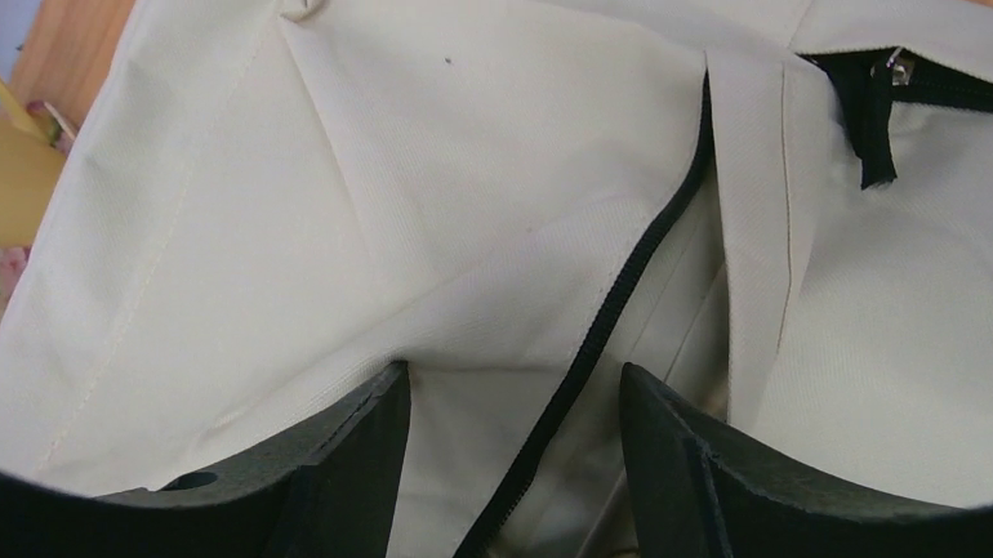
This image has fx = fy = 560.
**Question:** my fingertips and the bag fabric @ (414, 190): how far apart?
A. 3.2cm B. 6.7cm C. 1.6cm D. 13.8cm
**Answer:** B. 6.7cm

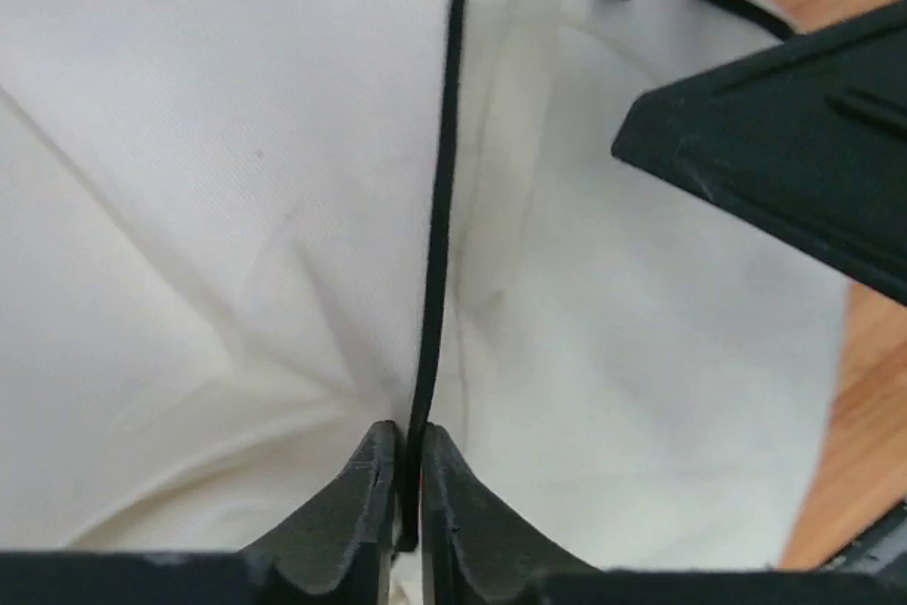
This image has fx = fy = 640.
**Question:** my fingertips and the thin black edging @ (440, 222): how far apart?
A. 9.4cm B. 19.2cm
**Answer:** A. 9.4cm

